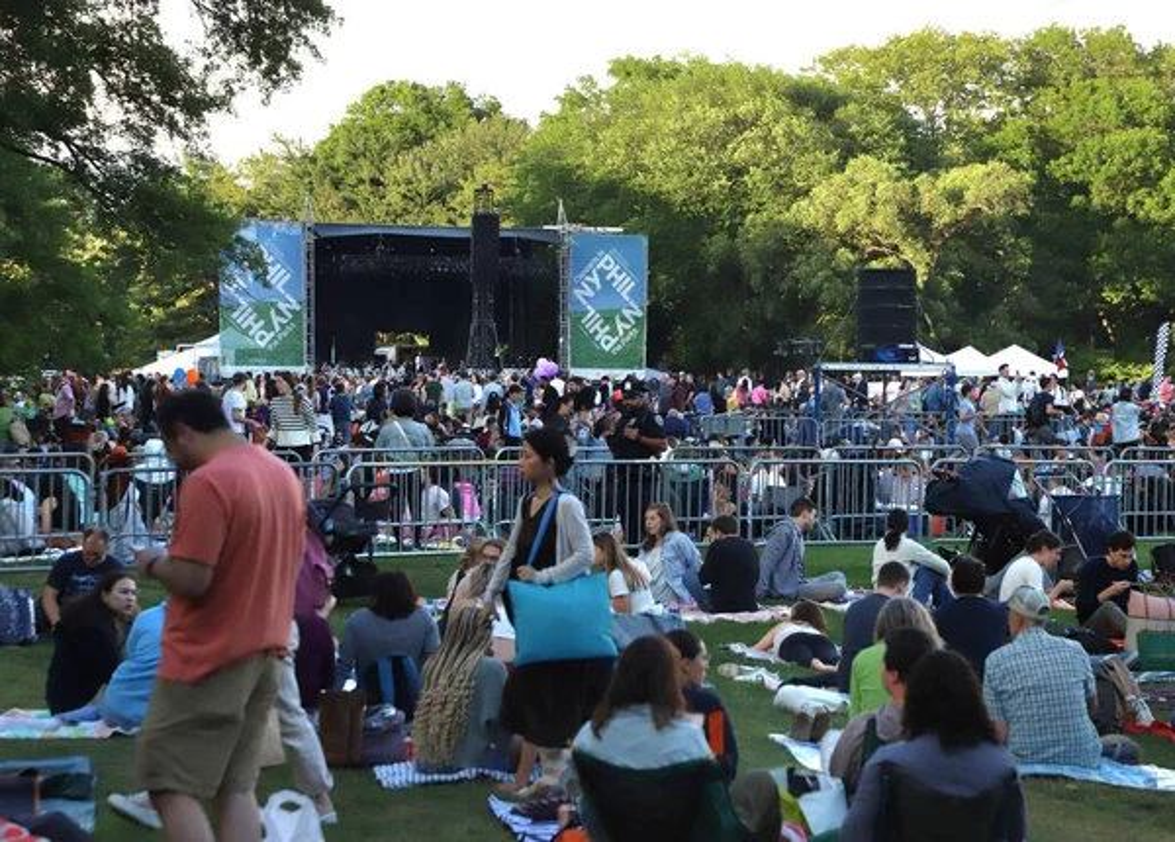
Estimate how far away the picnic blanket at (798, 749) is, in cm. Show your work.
Opposite edges: (767, 735), (840, 731)
Physical size ≈ 37.2 cm
Size in pixels = √((840 − 767)² + (735 − 731)²) = 73 px
Focal length ≈ 1730 px
Distance from the camera = focal length × physical size ÷ size in pixels = 1730 × 37.2 ÷ 73 = 881.6 cm
